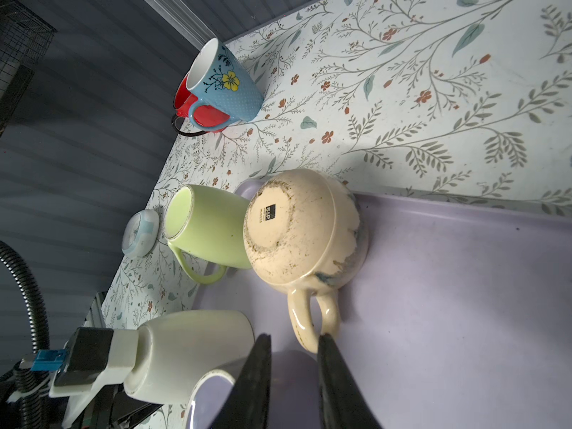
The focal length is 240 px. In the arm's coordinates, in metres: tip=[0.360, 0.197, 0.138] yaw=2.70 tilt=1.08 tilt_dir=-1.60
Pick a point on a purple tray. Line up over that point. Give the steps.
Purple tray: pixel (484, 297)
Spot straight below the gripper: (390, 342)
Gap right in the image ~ 0.067 m
Gap up in the image ~ 0.025 m
Image right, in the arm's axes = (cos(yaw), sin(yaw)) = (cos(2.70), sin(2.70)) = (-0.904, 0.427)
Image up, in the arm's axes = (-sin(yaw), cos(yaw)) = (-0.427, -0.904)
Move = gap right * image right + gap up * image up = 0.067 * (-0.904, 0.427) + 0.025 * (-0.427, -0.904) = (-0.071, 0.006) m
Target = tip + move = (0.360, 0.197) + (-0.071, 0.006) = (0.289, 0.203) m
Distance to move = sqrt((-0.071)**2 + 0.006**2) = 0.071 m
Lined up already (within 0.02 m)? 0.071 >= 0.02, so no
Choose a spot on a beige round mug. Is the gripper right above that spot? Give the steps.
Beige round mug: pixel (298, 230)
Spot straight below the gripper: (390, 342)
Gap right in the image ~ -0.023 m
Gap up in the image ~ 0.064 m
Image right, in the arm's axes = (cos(yaw), sin(yaw)) = (cos(2.70), sin(2.70)) = (-0.904, 0.427)
Image up, in the arm's axes = (-sin(yaw), cos(yaw)) = (-0.427, -0.904)
Move = gap right * image right + gap up * image up = -0.023 * (-0.904, 0.427) + 0.064 * (-0.427, -0.904) = (-0.007, -0.068) m
Target = tip + move = (0.360, 0.197) + (-0.007, -0.068) = (0.353, 0.129) m
Distance to move = sqrt((-0.007)**2 + (-0.068)**2) = 0.068 m
Lined up (within 0.02 m)? 0.068 >= 0.02, so no
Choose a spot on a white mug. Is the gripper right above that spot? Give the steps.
White mug: pixel (193, 353)
Spot straight below the gripper: (390, 342)
Gap right in the image ~ -0.169 m
Gap up in the image ~ -0.007 m
Image right, in the arm's axes = (cos(yaw), sin(yaw)) = (cos(2.70), sin(2.70)) = (-0.904, 0.427)
Image up, in the arm's axes = (-sin(yaw), cos(yaw)) = (-0.427, -0.904)
Move = gap right * image right + gap up * image up = -0.169 * (-0.904, 0.427) + (-0.007) * (-0.427, -0.904) = (0.156, -0.066) m
Target = tip + move = (0.360, 0.197) + (0.156, -0.066) = (0.516, 0.131) m
Distance to move = sqrt(0.156**2 + (-0.066)**2) = 0.169 m
Lined up (within 0.02 m)? 0.169 >= 0.02, so no
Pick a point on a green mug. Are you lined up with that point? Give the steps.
Green mug: pixel (205, 226)
Spot straight below the gripper: (390, 342)
Gap right in the image ~ -0.140 m
Gap up in the image ~ 0.099 m
Image right, in the arm's axes = (cos(yaw), sin(yaw)) = (cos(2.70), sin(2.70)) = (-0.904, 0.427)
Image up, in the arm's axes = (-sin(yaw), cos(yaw)) = (-0.427, -0.904)
Move = gap right * image right + gap up * image up = -0.140 * (-0.904, 0.427) + 0.099 * (-0.427, -0.904) = (0.084, -0.149) m
Target = tip + move = (0.360, 0.197) + (0.084, -0.149) = (0.444, 0.048) m
Distance to move = sqrt(0.084**2 + (-0.149)**2) = 0.171 m
Lined up (within 0.02 m)? 0.171 >= 0.02, so no
